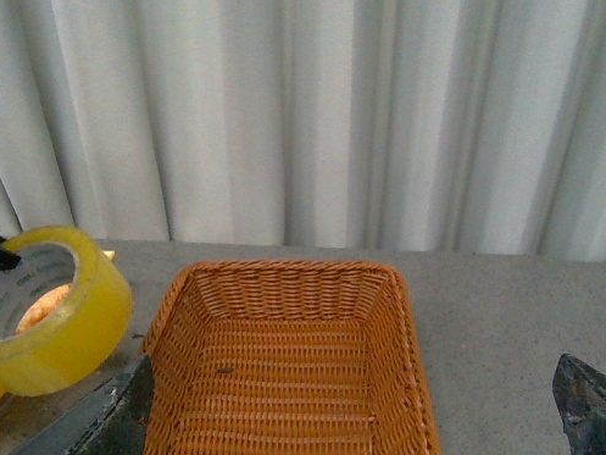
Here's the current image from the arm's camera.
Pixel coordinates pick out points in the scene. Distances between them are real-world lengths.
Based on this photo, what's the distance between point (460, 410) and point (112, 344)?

~0.304 m.

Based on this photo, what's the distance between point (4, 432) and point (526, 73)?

~0.667 m.

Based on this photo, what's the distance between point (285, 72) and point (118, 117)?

~0.219 m.

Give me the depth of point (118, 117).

~0.622 m.

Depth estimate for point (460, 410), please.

~0.429 m.

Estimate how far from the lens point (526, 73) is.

~0.592 m.

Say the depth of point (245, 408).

~0.418 m.

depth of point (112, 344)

~0.329 m.

